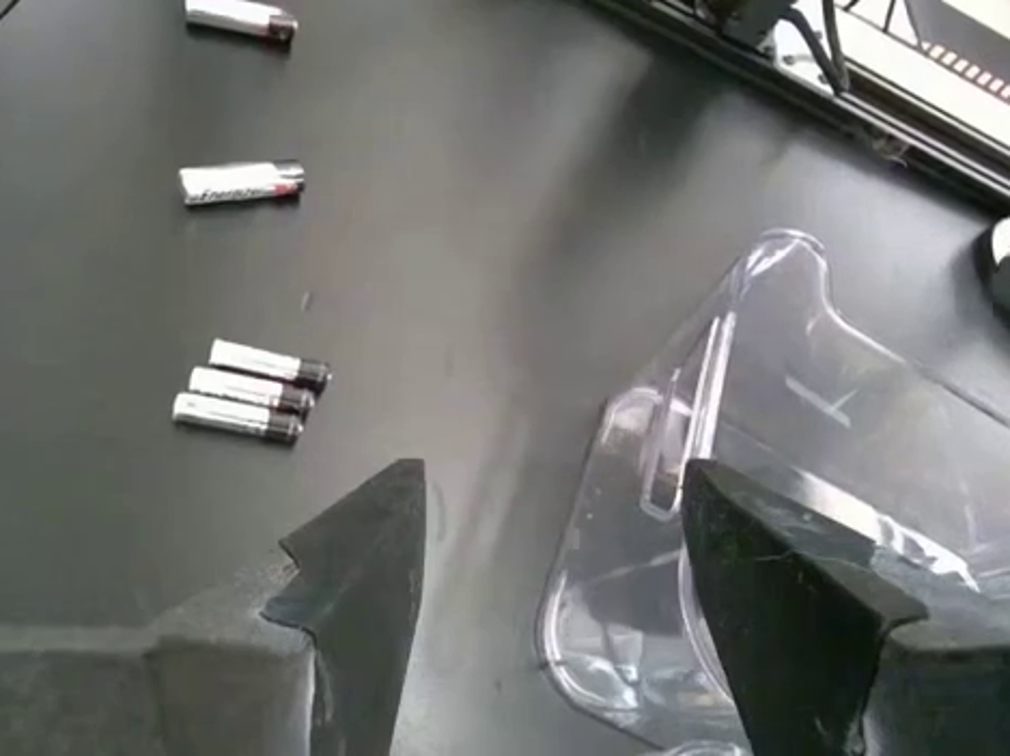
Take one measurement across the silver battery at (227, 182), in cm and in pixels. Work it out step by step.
Physical span ≈ 5.1 cm
Edge pixels: (182, 187), (302, 176)
Apparent span = √((302 - 182)² + (187 - 176)²) = 121 px
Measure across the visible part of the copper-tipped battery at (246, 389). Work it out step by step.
Physical span ≈ 4.6 cm
Edge pixels: (190, 377), (314, 404)
Apparent span = √((314 - 190)² + (404 - 377)²) = 127 px
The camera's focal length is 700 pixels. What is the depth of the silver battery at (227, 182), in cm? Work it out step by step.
Distance from the camera = focal length × physical span / apparent span = 700 × 5.1 / 121 = 29.5 cm
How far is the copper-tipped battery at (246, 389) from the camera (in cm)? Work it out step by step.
Distance from the camera = focal length × physical span / apparent span = 700 × 4.6 / 127 = 25.4 cm
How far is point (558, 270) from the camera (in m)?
0.347
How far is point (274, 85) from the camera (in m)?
0.335
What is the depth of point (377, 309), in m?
0.301
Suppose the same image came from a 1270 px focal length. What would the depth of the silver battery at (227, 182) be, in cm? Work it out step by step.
Distance from the camera = focal length × physical span / apparent span = 1270 × 5.1 / 121 = 53.5 cm
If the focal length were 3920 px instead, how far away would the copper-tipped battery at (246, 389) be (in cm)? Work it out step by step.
Distance from the camera = focal length × physical span / apparent span = 3920 × 4.6 / 127 = 142.0 cm
